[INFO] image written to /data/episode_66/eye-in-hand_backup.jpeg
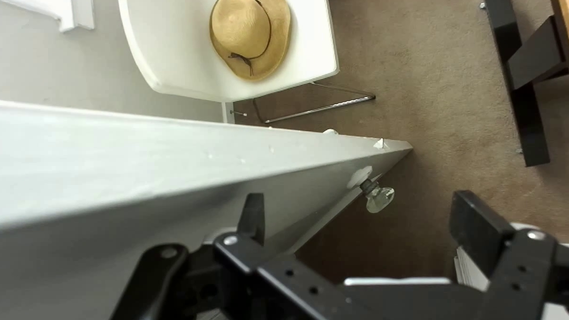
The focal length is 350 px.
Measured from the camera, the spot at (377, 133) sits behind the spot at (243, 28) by 47 centimetres.
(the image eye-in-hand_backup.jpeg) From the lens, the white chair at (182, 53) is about 106 centimetres away.
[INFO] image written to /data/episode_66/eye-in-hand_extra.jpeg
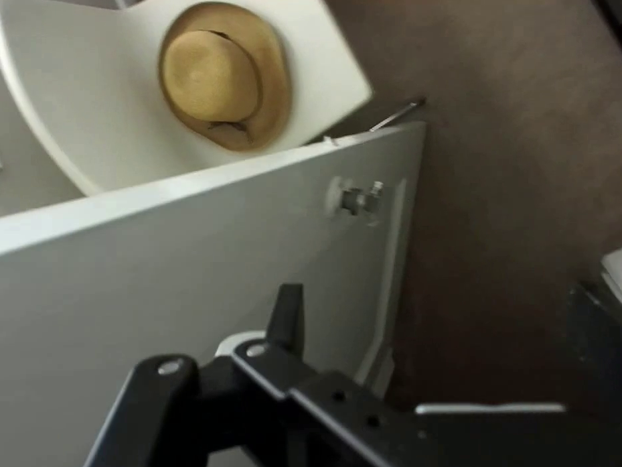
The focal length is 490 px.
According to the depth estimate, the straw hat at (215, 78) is 101 centimetres from the camera.
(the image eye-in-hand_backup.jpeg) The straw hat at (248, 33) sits 108 centimetres from the camera.
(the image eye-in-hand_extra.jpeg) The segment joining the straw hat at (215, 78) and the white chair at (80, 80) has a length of 25 centimetres.
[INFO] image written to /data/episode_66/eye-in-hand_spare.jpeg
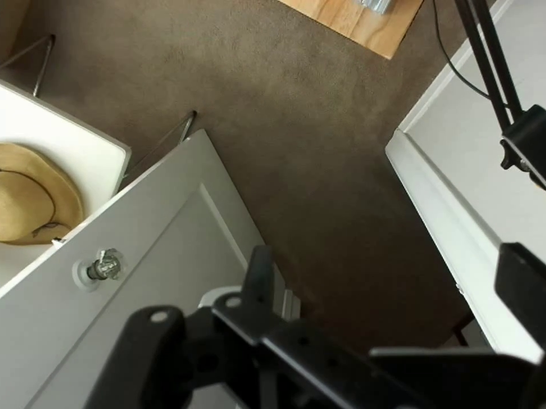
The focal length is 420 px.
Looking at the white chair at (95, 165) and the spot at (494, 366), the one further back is the white chair at (95, 165).
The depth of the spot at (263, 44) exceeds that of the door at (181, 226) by 38 centimetres.
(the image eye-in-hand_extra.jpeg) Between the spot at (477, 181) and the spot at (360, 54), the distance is 53 centimetres.
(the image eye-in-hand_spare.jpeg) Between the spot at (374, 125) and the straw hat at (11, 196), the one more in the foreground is the straw hat at (11, 196).
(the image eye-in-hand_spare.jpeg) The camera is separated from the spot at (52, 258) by 64 centimetres.
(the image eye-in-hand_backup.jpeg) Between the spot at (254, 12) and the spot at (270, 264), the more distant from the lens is the spot at (254, 12).
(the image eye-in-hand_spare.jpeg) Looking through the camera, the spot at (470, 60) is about 128 centimetres away.
